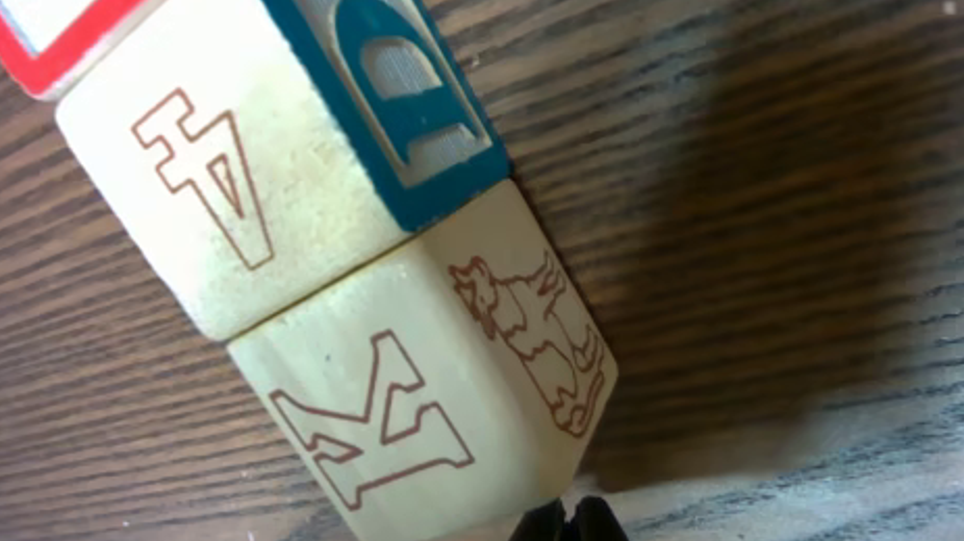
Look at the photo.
Tell me how wide the animal block near (432, 375) is.
Answer:
around 3.8 cm
